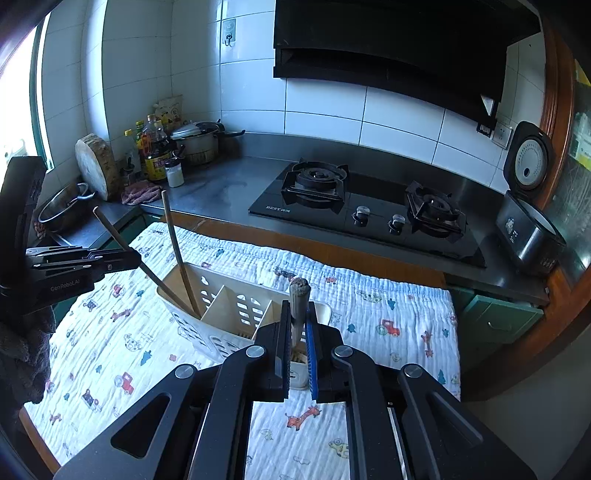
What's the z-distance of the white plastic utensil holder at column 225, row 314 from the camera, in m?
0.280

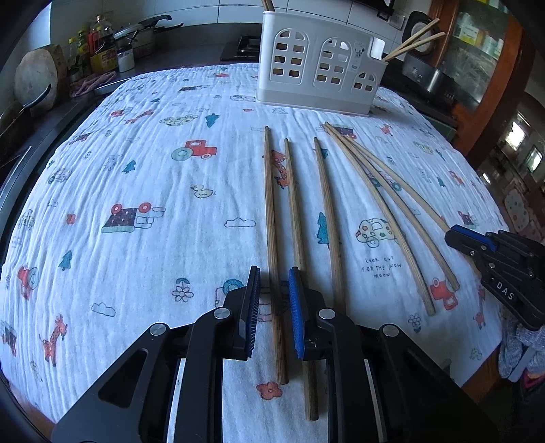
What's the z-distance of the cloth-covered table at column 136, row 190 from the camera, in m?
0.153

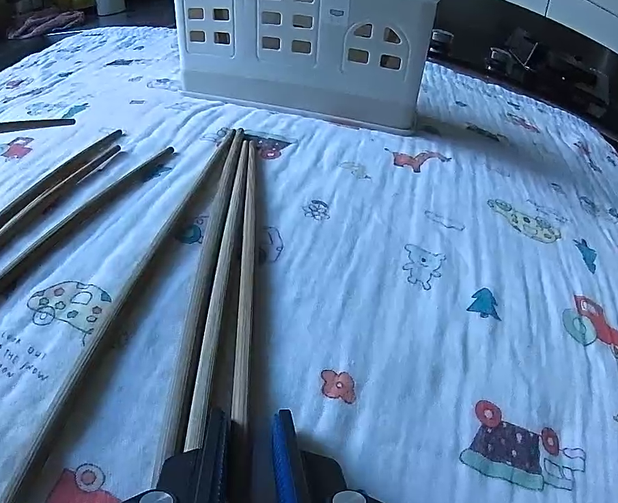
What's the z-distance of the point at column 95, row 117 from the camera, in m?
0.283

